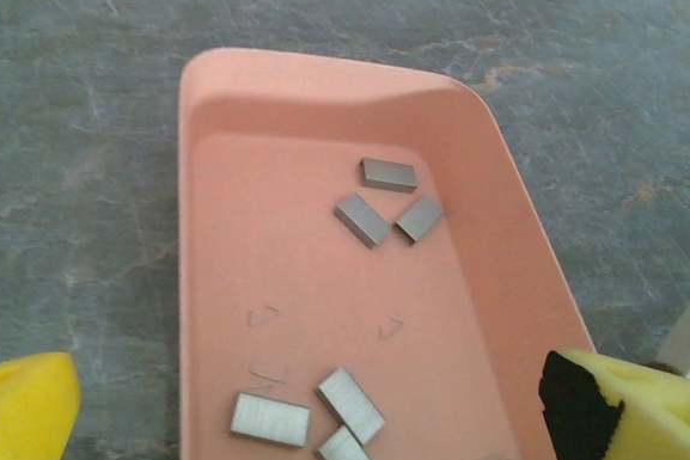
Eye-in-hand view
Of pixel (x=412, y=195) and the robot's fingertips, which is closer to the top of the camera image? Pixel (x=412, y=195)
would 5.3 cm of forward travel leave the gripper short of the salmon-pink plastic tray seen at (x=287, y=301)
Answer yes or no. Yes
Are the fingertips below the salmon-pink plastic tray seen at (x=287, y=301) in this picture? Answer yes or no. Yes
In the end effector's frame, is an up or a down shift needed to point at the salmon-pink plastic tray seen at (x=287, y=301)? Down
